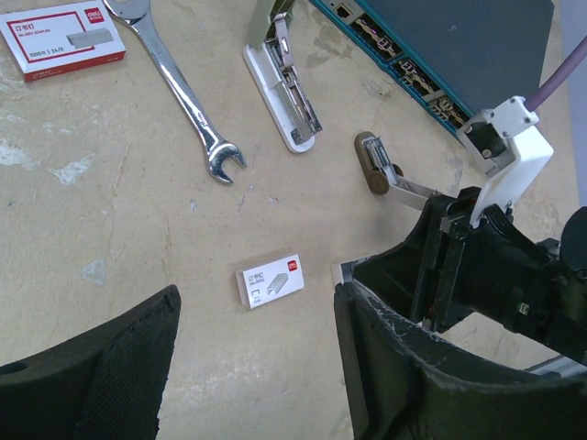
If the end effector travels 40 cm straight along where it's pointed, does it stop short of the silver wrench? Answer yes or no.
=> No
What's the approach-axis offset to the small white staple box seen at (60, 38) from the fingertips? No need to be exact.
=> 18 cm
left or right to line up w/ the silver wrench?
=> Left
